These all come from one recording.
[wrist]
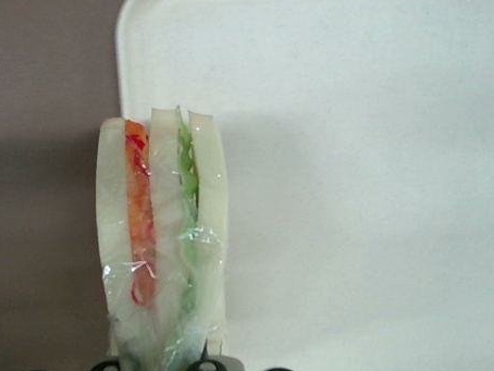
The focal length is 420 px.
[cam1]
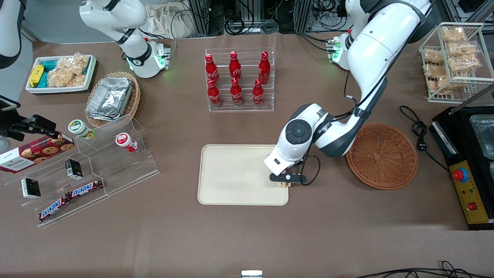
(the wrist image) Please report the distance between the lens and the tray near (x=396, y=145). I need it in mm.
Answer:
The camera is separated from the tray near (x=396, y=145) by 248 millimeters.
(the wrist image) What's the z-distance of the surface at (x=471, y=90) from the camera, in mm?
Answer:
Measured from the camera, the surface at (x=471, y=90) is 247 millimeters away.
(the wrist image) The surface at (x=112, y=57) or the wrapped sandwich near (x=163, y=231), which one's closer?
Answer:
Between the wrapped sandwich near (x=163, y=231) and the surface at (x=112, y=57), the one closer to the camera is the wrapped sandwich near (x=163, y=231).
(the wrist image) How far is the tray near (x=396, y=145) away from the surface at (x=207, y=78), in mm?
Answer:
From the tray near (x=396, y=145) to the surface at (x=207, y=78) it is 115 millimeters.
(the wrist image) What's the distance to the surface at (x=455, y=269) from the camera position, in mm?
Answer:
The range from the camera to the surface at (x=455, y=269) is 266 millimeters.
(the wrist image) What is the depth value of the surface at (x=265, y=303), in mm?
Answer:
In camera coordinates, the surface at (x=265, y=303) has a depth of 257 millimeters.
